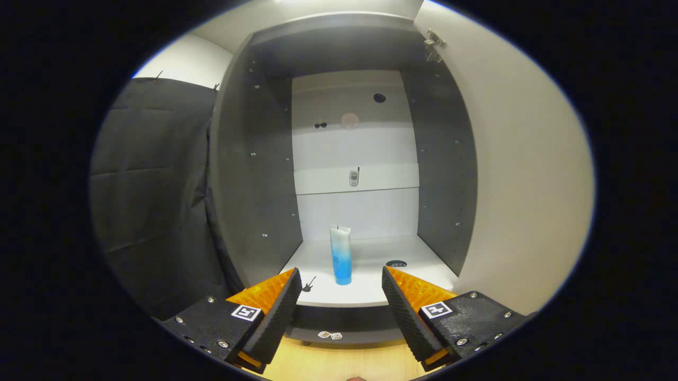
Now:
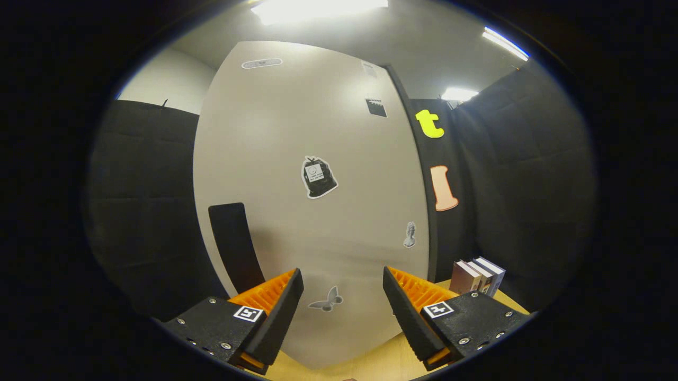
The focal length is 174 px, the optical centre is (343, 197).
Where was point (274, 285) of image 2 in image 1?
on the gripper
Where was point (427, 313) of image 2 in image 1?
on the gripper
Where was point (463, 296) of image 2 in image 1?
on the gripper
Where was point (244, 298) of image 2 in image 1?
on the gripper
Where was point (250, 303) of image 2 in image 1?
on the gripper
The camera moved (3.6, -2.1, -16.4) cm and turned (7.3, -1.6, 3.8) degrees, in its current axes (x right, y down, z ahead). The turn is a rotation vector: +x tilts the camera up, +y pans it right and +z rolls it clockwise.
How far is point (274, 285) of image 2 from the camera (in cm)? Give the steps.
In image 1: it moves with the camera, so can't triangulate
Depth: about 11.0 cm
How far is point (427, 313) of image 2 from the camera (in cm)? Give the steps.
In image 1: it moves with the camera, so can't triangulate
Depth: about 6.2 cm
